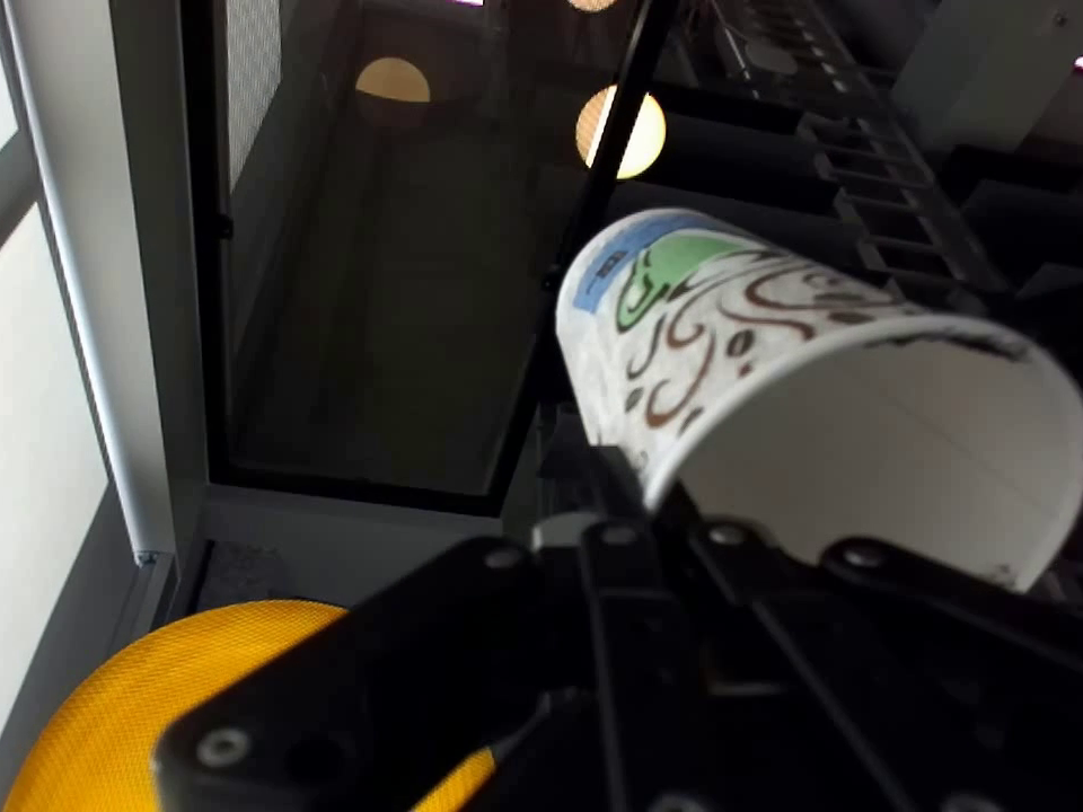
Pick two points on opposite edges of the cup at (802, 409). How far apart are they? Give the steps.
Actual size ≈ 12.1 cm
Endpoints: (555, 317), (1078, 512)
Size in pixels = √((1078 - 555)² + (512 - 317)²) = 558 px
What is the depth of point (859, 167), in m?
3.321
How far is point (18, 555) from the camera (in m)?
1.057
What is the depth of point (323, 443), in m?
1.769
